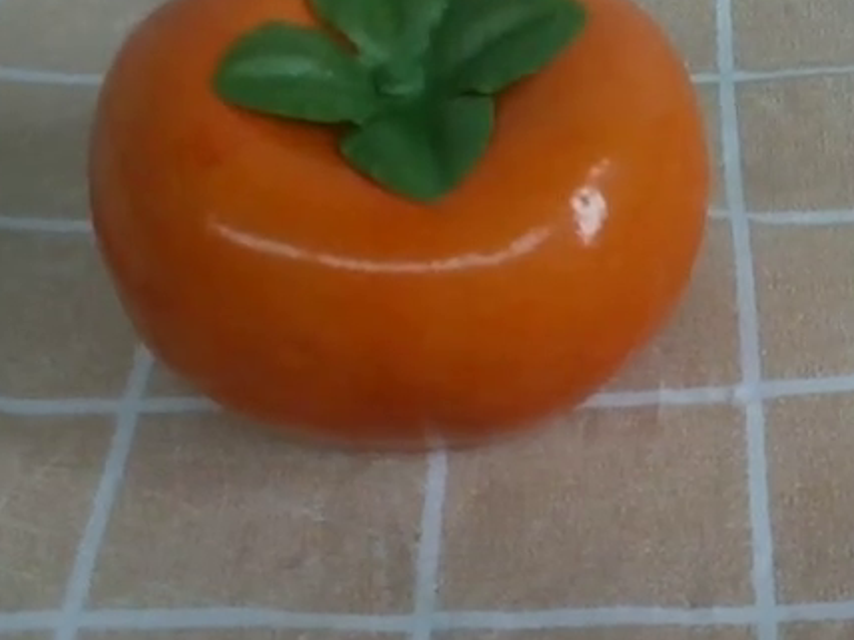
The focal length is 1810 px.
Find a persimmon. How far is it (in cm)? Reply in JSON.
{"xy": [396, 126], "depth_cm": 24.4}
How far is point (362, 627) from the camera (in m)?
0.25
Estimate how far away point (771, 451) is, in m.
0.27
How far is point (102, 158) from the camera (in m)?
0.25
